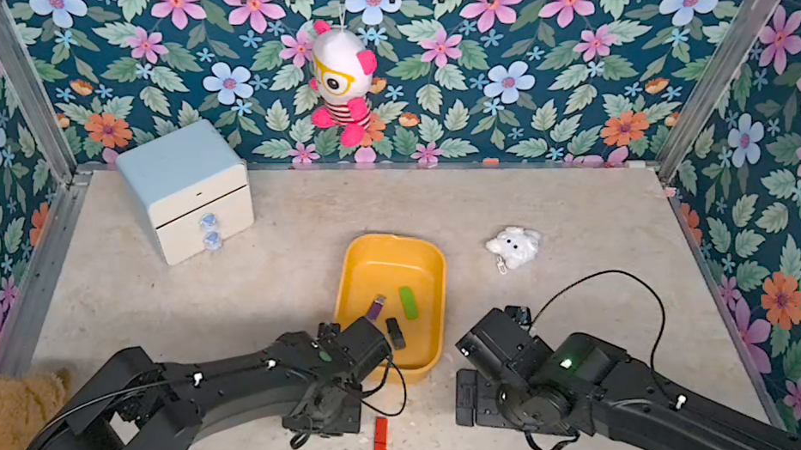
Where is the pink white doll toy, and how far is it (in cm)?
(344, 65), 98.3 cm
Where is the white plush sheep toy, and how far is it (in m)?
(516, 248), 1.065 m
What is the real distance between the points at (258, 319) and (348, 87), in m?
0.40
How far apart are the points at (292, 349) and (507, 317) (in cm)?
22.8
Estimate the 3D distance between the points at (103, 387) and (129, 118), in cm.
77.9
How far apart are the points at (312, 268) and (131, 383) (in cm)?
60.1
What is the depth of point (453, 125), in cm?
120.0
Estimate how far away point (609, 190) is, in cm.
120.5
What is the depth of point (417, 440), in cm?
89.4
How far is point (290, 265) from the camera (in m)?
1.09
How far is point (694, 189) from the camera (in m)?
1.18
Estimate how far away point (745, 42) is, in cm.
102.8
